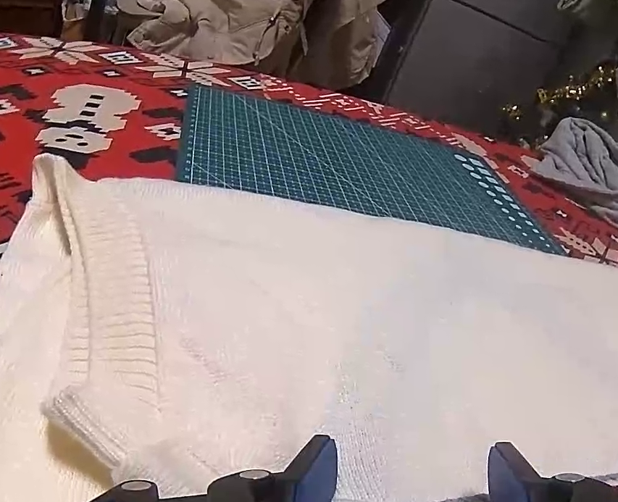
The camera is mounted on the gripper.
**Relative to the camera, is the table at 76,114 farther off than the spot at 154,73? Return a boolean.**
False

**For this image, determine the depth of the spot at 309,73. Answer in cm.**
121.9

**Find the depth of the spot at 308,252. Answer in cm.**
24.8

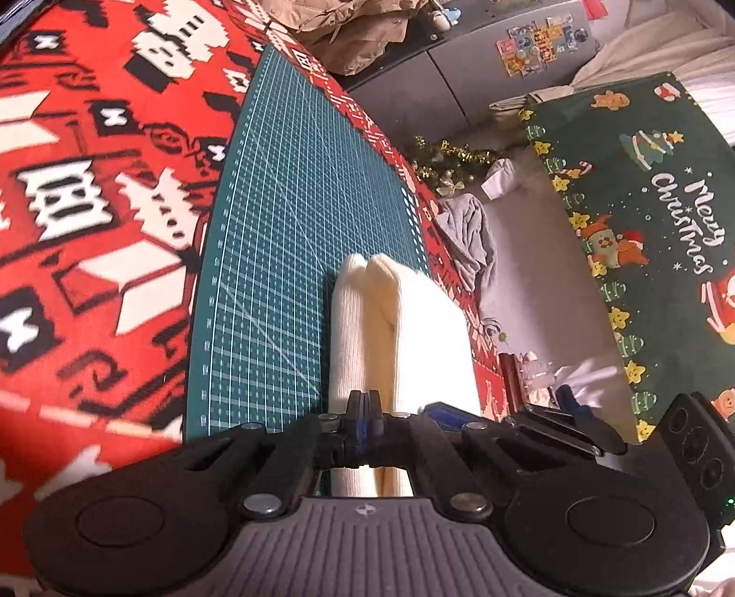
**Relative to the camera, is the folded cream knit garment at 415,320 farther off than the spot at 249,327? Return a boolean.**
True

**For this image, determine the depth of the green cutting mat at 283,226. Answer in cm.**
20.5

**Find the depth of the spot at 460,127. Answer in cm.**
161.5

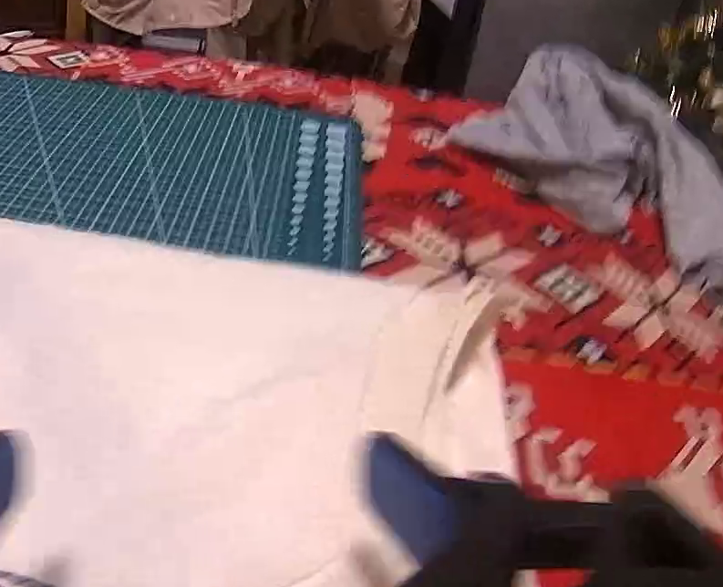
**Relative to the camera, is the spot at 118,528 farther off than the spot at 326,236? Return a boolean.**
False

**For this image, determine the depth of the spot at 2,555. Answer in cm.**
17.4

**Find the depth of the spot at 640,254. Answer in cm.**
42.8

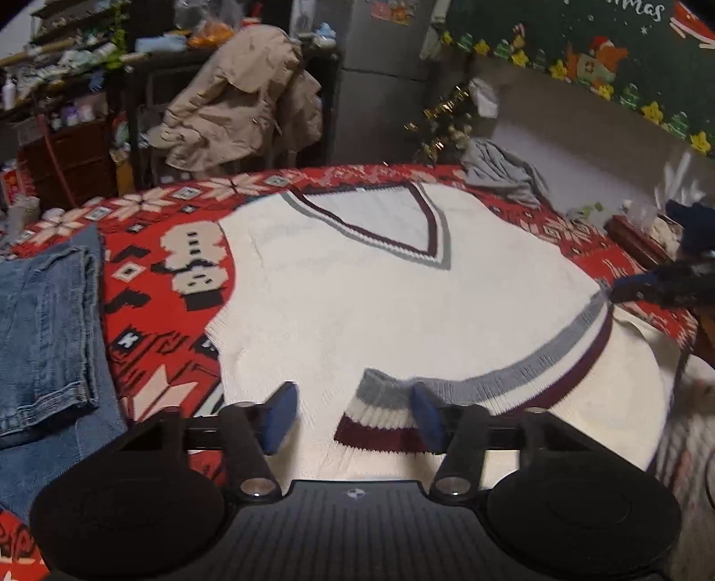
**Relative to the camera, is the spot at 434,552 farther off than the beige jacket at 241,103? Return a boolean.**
False

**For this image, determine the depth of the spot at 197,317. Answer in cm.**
23.0

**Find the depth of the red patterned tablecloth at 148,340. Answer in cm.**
20.6

